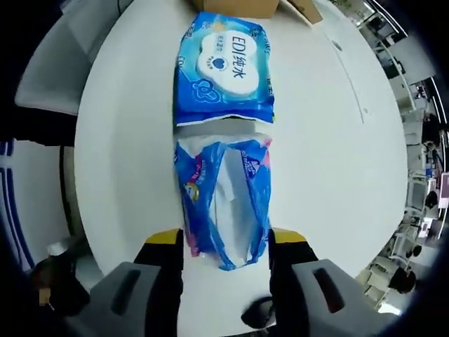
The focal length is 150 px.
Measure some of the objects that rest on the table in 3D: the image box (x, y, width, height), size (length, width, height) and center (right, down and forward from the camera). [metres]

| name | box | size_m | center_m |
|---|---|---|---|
| blue wet wipes pack | [175, 133, 96, 137] | [0.123, 0.085, 0.058] | [-0.003, 0.032, 0.142] |

